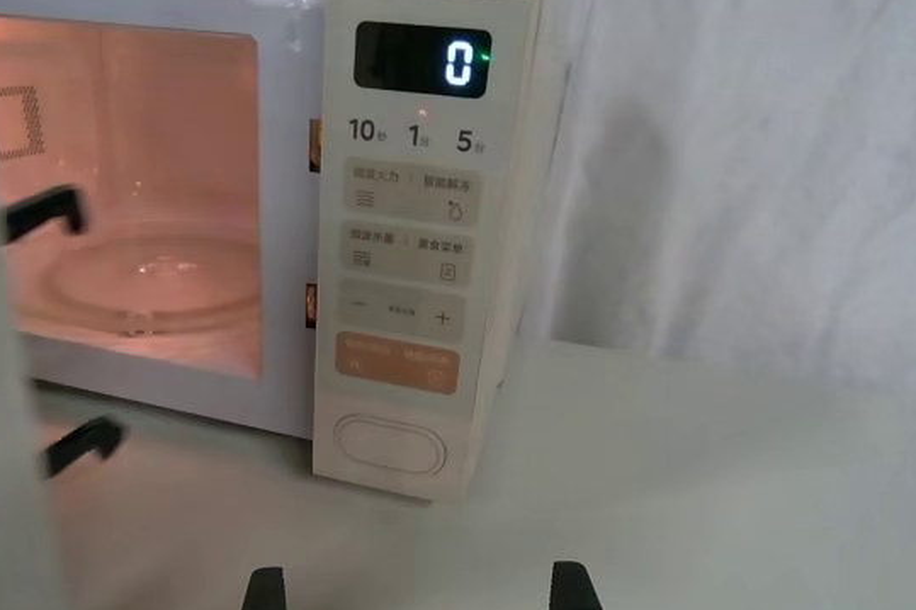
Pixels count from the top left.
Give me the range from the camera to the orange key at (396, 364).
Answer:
Around 313 mm
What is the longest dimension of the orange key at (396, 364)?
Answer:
Around 59 mm
